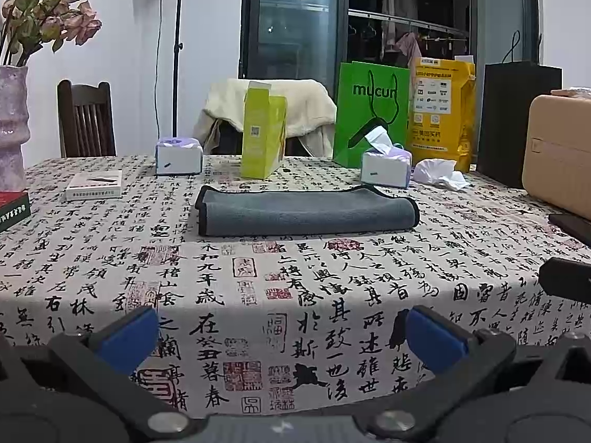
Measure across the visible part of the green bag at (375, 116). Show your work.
Real size ~ 18.5 cm
Opposite edges: (337, 114), (408, 118)
Apparent size = sqrt((408 - 337)**2 + (118 - 114)**2) = 71 px
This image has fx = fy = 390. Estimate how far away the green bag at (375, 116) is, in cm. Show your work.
Distance from the camera = focal length * real size / apparent size = 390 * 18.5 / 71 = 101.6 cm
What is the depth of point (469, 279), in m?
0.368
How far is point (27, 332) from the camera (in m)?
0.294
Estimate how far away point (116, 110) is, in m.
1.616
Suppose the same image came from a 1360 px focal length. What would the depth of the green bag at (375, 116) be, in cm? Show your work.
Distance from the camera = focal length * real size / apparent size = 1360 * 18.5 / 71 = 354.4 cm
